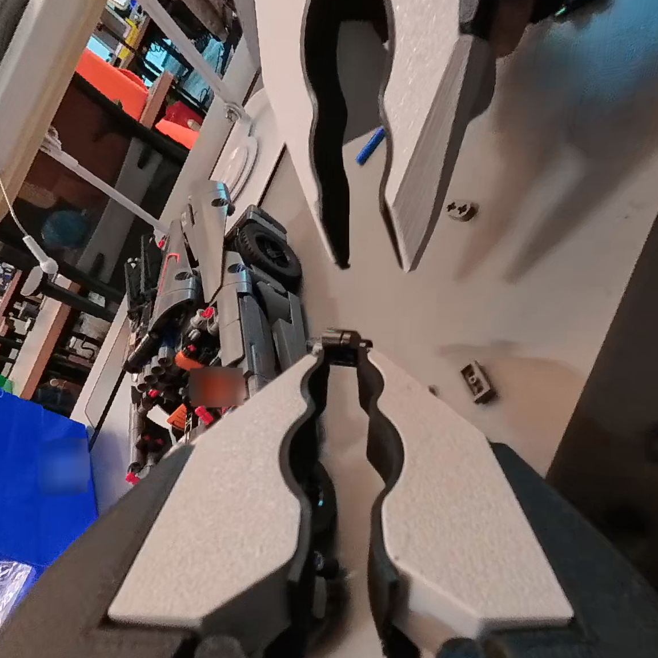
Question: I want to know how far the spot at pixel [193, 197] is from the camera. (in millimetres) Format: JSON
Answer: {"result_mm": 314}

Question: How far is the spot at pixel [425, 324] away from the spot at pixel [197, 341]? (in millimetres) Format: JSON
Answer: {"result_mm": 123}

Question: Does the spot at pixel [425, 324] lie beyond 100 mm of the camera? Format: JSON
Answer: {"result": true}

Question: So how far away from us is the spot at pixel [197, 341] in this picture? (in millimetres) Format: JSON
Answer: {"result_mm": 250}

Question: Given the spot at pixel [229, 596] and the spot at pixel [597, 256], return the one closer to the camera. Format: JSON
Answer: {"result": "spot at pixel [229, 596]"}

